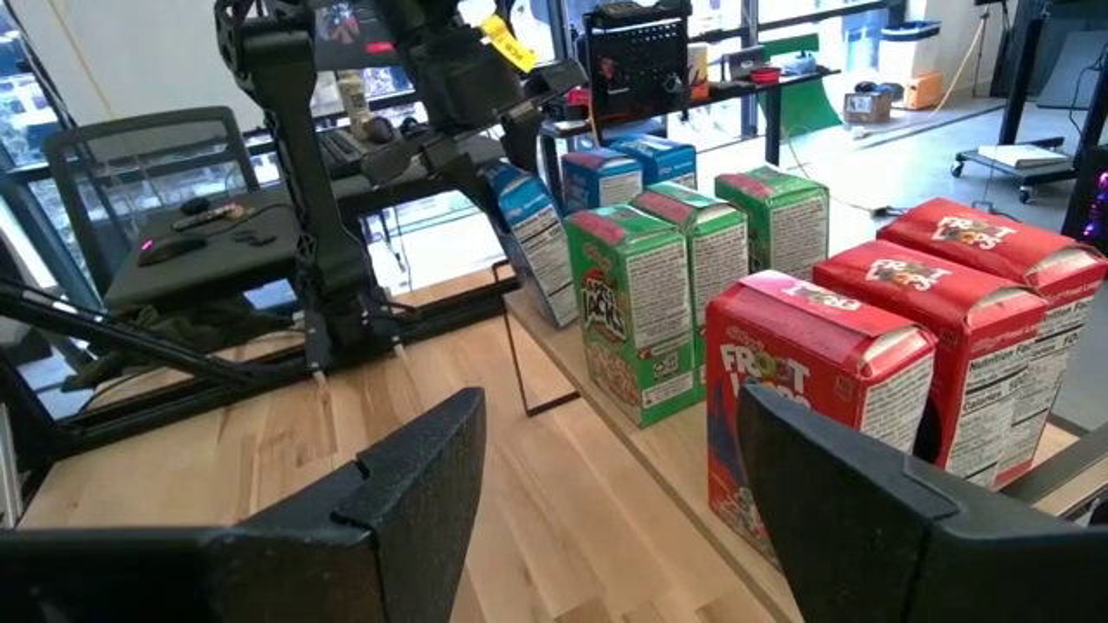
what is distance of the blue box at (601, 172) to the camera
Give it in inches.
17.0 in
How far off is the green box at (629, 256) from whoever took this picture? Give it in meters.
0.300 m
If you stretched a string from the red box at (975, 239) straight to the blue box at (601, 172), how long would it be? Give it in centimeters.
25.6 cm
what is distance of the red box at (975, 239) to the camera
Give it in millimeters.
237 mm
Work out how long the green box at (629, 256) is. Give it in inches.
5.3 in
